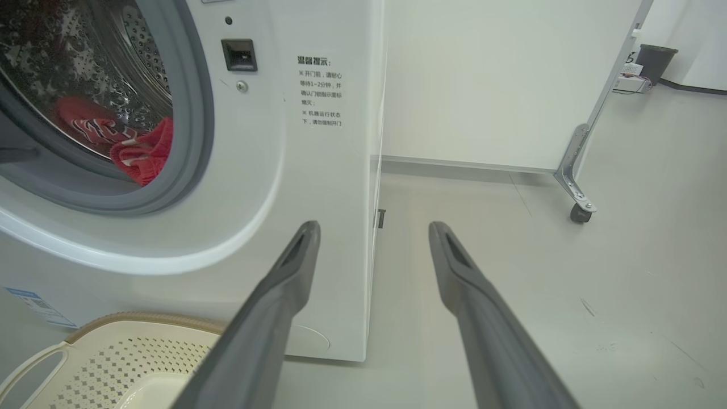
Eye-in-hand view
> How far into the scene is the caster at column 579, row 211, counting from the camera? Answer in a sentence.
The depth of the caster at column 579, row 211 is 75 cm.
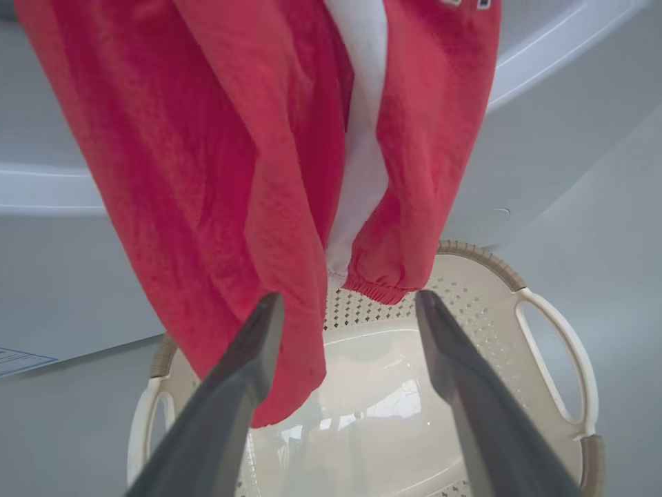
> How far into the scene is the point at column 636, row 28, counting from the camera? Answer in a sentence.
The depth of the point at column 636, row 28 is 14 cm.
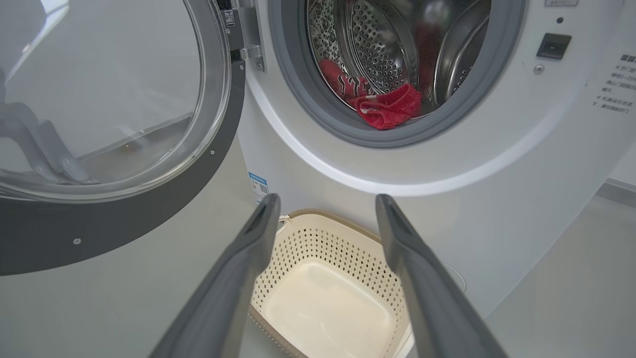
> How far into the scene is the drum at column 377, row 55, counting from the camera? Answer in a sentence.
The depth of the drum at column 377, row 55 is 64 cm.
